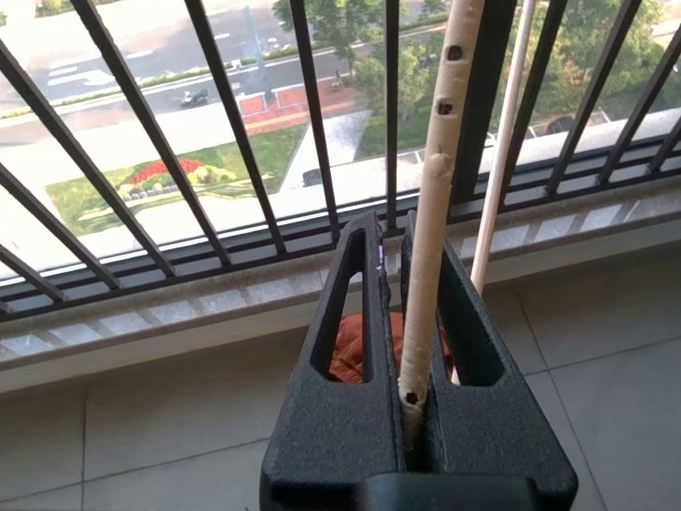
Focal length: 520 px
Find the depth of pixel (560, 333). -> From the look of it, pixel (560, 333) is 1.39 m from the camera.
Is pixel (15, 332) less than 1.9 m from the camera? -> yes
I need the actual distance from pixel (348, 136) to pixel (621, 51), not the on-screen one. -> The distance separating pixel (348, 136) and pixel (621, 51) is roughly 0.50 m.
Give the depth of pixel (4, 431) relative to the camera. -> In this image, the depth of pixel (4, 431) is roughly 1.37 m.
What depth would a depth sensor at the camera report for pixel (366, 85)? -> Seen from the camera, pixel (366, 85) lies at a depth of 0.85 m.
